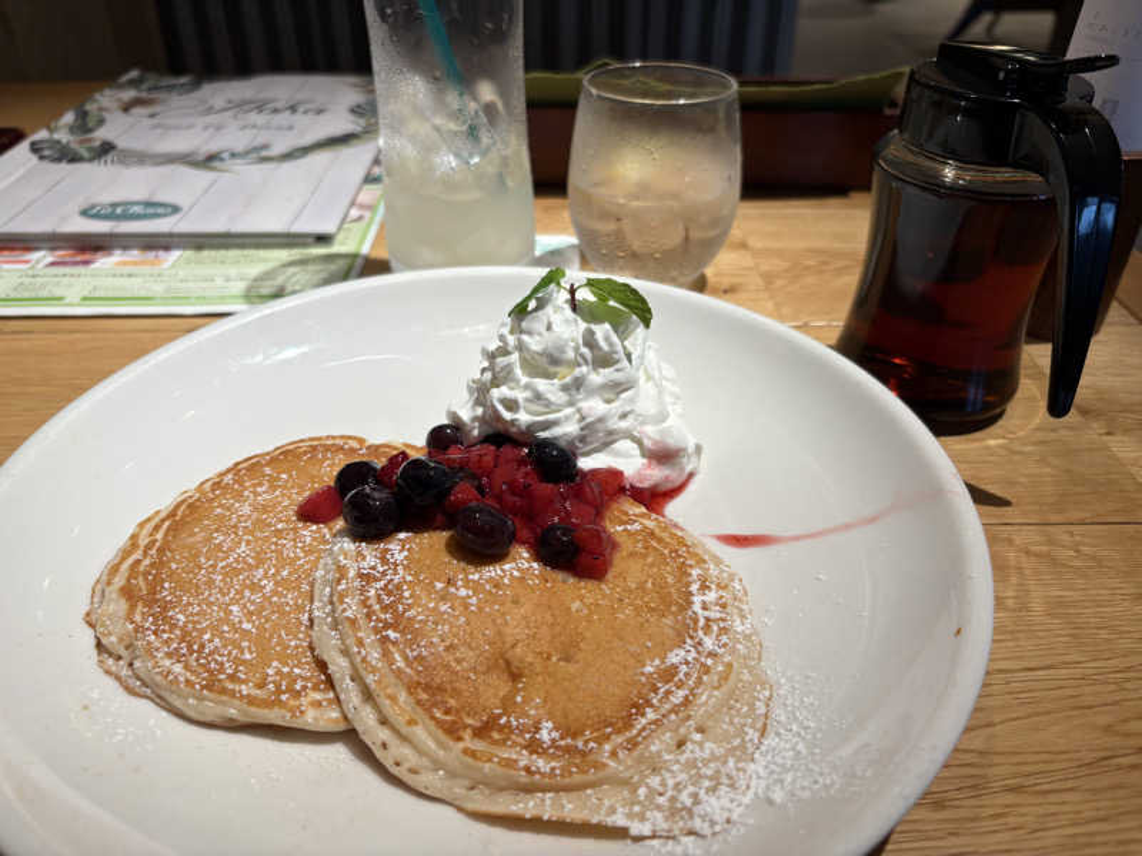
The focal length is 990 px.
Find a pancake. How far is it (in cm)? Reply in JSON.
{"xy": [553, 674], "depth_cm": 26.9}
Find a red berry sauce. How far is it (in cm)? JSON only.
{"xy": [517, 498], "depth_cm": 31.1}
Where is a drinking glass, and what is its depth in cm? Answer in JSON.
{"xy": [655, 169], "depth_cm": 42.9}
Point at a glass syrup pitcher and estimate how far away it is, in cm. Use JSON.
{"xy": [985, 230], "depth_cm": 33.6}
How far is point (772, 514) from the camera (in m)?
0.317
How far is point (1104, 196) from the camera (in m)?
0.288
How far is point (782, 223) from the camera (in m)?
0.540
